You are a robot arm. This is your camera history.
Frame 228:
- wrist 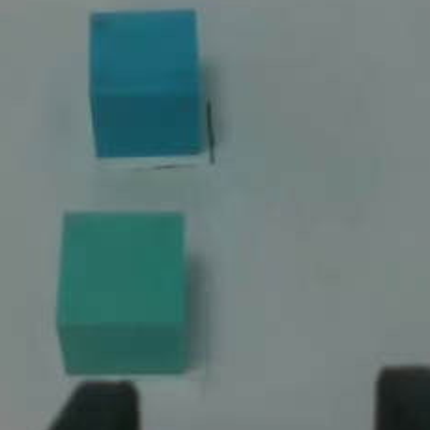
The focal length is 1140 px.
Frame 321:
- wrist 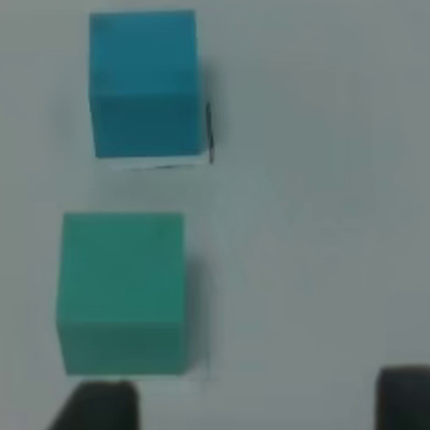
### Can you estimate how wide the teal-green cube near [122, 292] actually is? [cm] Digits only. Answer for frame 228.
4.1

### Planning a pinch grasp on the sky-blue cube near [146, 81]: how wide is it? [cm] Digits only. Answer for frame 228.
4.0

